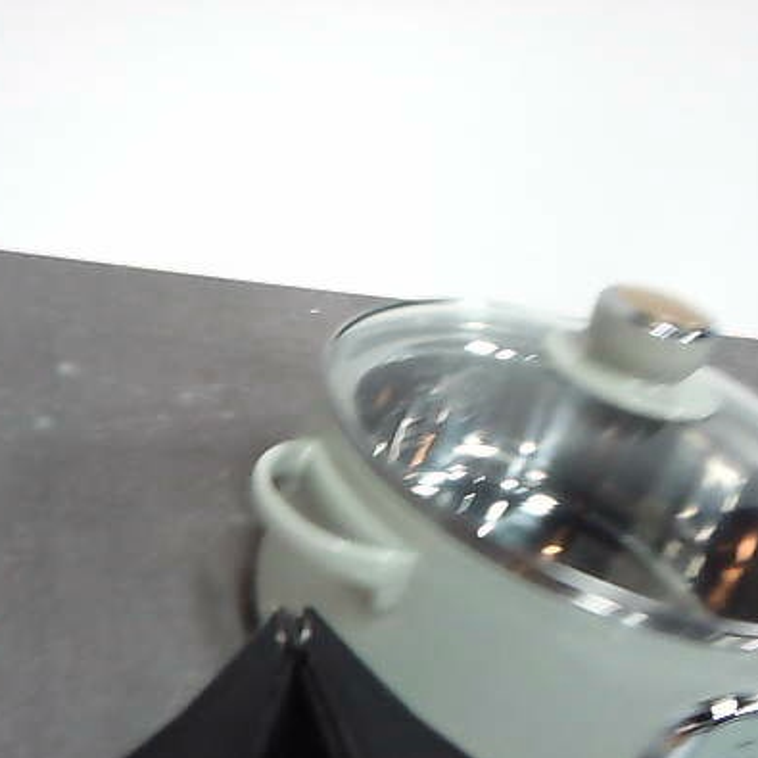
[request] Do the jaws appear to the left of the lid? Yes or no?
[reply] yes
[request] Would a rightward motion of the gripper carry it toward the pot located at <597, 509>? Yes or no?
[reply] yes
